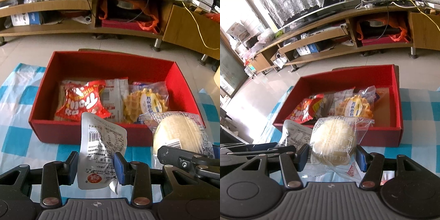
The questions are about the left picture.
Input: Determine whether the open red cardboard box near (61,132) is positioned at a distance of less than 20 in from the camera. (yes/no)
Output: yes
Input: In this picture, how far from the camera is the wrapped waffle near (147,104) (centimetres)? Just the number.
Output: 26.2
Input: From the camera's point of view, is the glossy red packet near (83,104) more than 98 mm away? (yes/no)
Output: yes
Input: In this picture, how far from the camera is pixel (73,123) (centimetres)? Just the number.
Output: 20.2
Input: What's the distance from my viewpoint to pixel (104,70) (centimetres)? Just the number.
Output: 34.4
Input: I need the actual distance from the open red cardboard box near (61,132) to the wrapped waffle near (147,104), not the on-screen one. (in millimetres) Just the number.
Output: 148
